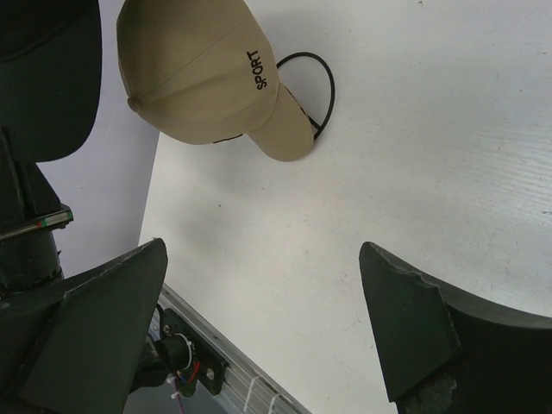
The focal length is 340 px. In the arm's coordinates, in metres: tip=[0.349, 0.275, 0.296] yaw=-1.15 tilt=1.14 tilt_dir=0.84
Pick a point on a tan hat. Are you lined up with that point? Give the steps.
Tan hat: pixel (198, 64)
Spot straight below the gripper: (445, 247)
Gap right in the image ≈ -0.144 m
Gap up in the image ≈ 0.165 m
Image right, in the arm's axes = (cos(yaw), sin(yaw)) = (cos(-1.15), sin(-1.15)) = (0.408, -0.913)
Image up, in the arm's axes = (-sin(yaw), cos(yaw)) = (0.913, 0.408)
Move = gap right × image right + gap up × image up = -0.144 × (0.408, -0.913) + 0.165 × (0.913, 0.408) = (0.092, 0.199) m
Target = tip + move = (0.349, 0.275) + (0.092, 0.199) = (0.441, 0.474) m
Distance to move = √(0.092² + 0.199²) = 0.219 m
Lined up (within 0.02 m)? 0.219 ≥ 0.02, so no
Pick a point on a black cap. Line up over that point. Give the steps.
Black cap: pixel (50, 39)
Spot straight below the gripper: (445, 247)
Gap right in the image ≈ -0.143 m
Gap up in the image ≈ 0.134 m
Image right, in the arm's axes = (cos(yaw), sin(yaw)) = (cos(-1.15), sin(-1.15)) = (0.408, -0.913)
Image up, in the arm's axes = (-sin(yaw), cos(yaw)) = (0.913, 0.408)
Move = gap right × image right + gap up × image up = -0.143 × (0.408, -0.913) + 0.134 × (0.913, 0.408) = (0.064, 0.185) m
Target = tip + move = (0.349, 0.275) + (0.064, 0.185) = (0.413, 0.460) m
Distance to move = √(0.064² + 0.185²) = 0.196 m
Already lined up (within 0.02 m)? 0.196 ≥ 0.02, so no
